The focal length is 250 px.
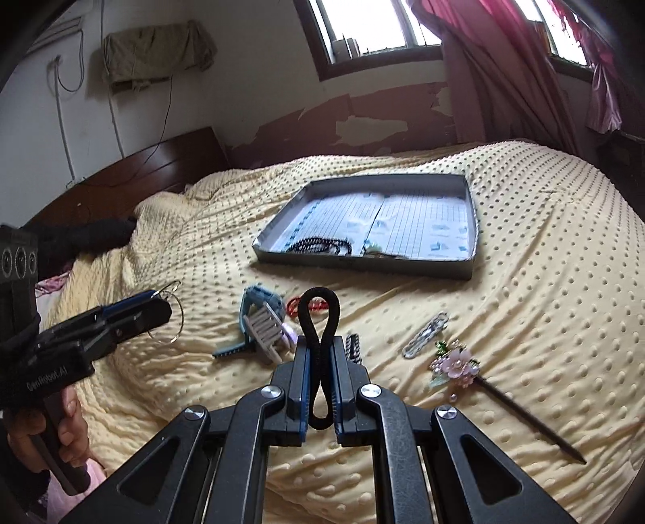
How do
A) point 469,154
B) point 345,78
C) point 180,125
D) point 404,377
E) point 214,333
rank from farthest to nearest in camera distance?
point 180,125 > point 345,78 > point 469,154 > point 214,333 > point 404,377

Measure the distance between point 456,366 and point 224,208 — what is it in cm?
66.4

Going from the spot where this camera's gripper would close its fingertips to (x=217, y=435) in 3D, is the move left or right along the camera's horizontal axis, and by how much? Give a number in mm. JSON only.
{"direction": "left", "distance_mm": 32}

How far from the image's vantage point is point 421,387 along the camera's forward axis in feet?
0.576

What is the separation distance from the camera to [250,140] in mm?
1382

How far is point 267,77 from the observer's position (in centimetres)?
105.2

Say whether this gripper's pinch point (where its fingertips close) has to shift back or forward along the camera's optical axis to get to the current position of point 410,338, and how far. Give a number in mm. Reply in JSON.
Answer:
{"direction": "forward", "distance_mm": 82}

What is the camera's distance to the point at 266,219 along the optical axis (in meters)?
0.549

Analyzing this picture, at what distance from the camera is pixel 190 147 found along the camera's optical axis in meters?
1.262

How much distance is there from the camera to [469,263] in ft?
0.803

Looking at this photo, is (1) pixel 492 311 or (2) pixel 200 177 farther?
(2) pixel 200 177

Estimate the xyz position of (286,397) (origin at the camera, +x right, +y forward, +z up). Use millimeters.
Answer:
(-11, 78, -40)

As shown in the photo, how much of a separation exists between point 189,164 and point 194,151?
0.330 ft

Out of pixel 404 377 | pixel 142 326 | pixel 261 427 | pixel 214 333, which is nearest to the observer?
pixel 261 427

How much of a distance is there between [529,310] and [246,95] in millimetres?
1672

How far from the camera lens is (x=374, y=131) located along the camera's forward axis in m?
1.042

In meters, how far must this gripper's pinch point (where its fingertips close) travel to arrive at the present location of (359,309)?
0.147

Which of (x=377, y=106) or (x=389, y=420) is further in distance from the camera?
(x=377, y=106)

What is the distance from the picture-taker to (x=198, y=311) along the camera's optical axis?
0.331 m

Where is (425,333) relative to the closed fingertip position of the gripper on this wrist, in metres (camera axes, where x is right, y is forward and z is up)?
(0.097, 0.081, -0.012)

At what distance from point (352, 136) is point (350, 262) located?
1.074 m

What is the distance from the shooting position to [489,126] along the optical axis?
0.699 m

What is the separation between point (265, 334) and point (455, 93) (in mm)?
1148

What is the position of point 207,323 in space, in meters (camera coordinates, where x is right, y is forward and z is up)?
(-0.151, 0.310, -0.058)

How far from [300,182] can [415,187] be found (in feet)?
1.082

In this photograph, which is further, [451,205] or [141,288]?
[141,288]

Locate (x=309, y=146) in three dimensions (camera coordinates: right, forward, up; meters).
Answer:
(-0.052, 1.252, 0.758)
